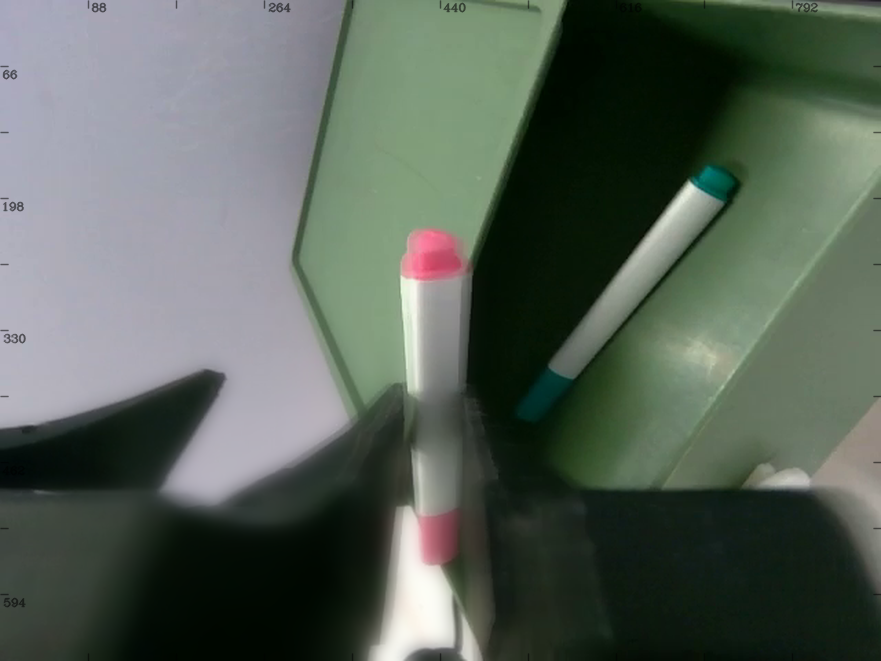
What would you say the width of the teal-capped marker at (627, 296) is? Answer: about 1.3 cm
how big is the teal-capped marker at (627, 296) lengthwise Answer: about 11.9 cm
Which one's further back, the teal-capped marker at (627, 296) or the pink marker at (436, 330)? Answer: the teal-capped marker
